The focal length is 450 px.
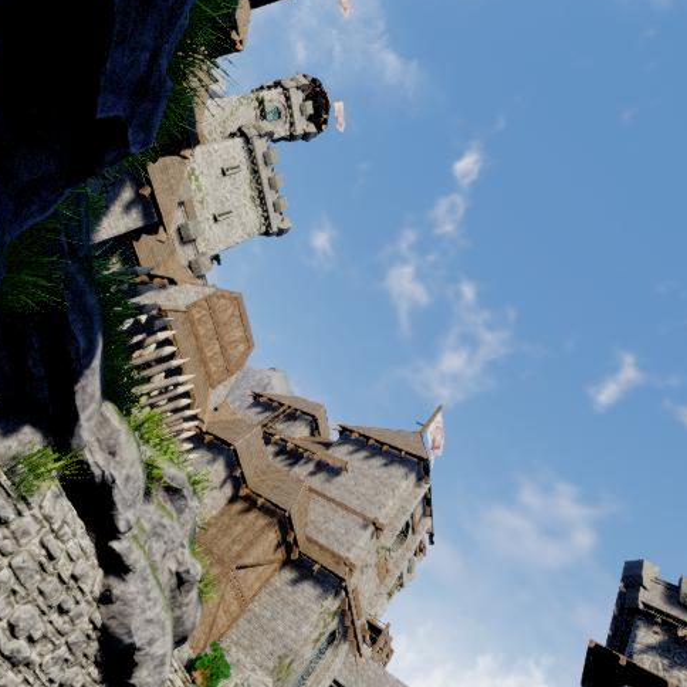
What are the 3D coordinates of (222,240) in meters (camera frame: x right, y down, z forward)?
(-12.34, -10.41, 44.56)

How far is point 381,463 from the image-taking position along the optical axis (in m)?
29.7

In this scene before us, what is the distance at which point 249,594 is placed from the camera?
22.4 metres

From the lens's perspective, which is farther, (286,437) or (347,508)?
(286,437)

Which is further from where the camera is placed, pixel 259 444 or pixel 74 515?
pixel 259 444

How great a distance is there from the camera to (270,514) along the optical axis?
23250 mm

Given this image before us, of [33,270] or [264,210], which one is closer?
[33,270]

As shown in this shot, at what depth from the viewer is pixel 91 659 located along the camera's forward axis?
9.96 meters

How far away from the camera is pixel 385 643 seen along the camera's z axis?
6015cm

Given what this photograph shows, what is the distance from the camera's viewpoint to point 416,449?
3073cm

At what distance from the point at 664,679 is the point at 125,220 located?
108 feet

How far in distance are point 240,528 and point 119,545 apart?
14054 millimetres

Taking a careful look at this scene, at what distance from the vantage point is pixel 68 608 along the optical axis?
8711 mm

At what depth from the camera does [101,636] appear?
9.89 meters

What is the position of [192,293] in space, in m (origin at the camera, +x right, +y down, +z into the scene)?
(-6.69, -2.25, 19.49)

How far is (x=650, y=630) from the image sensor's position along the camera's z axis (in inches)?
1104

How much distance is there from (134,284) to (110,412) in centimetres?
1331

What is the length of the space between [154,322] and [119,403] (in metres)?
2.34

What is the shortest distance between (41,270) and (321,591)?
22034 mm

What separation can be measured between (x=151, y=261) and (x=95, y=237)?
514 centimetres

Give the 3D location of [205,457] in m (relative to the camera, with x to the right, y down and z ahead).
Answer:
(-7.18, 5.79, 23.19)

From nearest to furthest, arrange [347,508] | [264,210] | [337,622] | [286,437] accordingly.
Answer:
[337,622] < [347,508] < [286,437] < [264,210]

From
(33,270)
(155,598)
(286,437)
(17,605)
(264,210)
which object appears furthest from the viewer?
(264,210)
